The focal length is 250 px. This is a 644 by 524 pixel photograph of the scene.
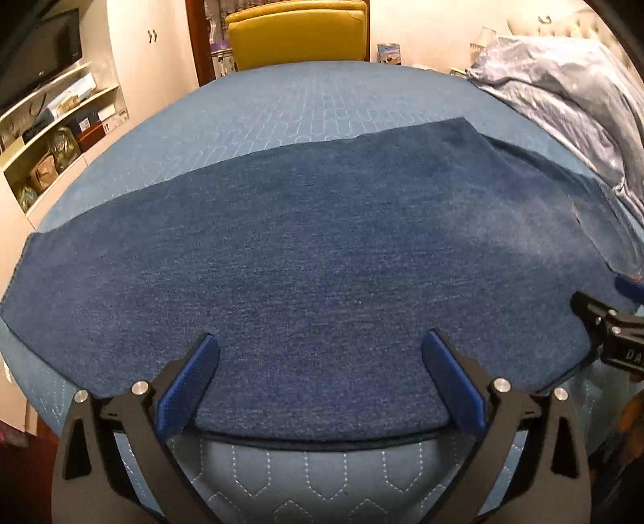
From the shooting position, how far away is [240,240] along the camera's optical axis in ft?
0.540

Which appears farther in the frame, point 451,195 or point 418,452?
point 451,195

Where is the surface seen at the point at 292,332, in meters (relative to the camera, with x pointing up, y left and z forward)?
(-0.034, 0.014, 0.122)

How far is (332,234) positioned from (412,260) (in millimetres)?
55

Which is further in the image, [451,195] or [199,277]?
[451,195]

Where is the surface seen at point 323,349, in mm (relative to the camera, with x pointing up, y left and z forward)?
(-41, -1, 115)

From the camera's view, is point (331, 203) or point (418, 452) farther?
point (331, 203)

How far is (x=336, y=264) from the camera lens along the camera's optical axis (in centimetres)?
14.6

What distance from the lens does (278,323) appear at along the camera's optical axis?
12.5 centimetres

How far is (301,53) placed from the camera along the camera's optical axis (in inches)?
42.82

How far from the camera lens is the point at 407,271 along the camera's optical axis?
0.140m

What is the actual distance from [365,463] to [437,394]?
4.5 cm

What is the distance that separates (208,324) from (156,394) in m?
0.063

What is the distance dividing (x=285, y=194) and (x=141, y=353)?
6.19 inches

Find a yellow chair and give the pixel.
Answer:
(298, 36)

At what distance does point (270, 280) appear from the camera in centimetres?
14.2

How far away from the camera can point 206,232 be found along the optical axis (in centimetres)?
17.3

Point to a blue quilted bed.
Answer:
[281,100]

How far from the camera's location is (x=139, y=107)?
116.9 centimetres
